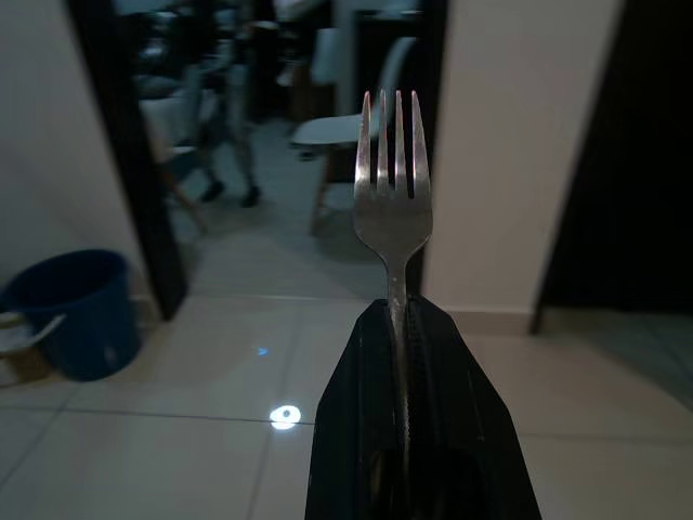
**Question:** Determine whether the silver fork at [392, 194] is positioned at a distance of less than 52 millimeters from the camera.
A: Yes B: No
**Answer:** B

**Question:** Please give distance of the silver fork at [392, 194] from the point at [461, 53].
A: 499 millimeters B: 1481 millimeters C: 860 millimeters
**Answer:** C

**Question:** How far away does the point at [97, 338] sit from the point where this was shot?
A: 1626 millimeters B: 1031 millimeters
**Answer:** B

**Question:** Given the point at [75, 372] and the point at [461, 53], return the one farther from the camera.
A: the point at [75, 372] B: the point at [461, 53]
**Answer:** A

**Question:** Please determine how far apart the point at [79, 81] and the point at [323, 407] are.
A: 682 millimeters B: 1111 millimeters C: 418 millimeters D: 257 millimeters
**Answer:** B

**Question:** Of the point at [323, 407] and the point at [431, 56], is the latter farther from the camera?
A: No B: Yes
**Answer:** B

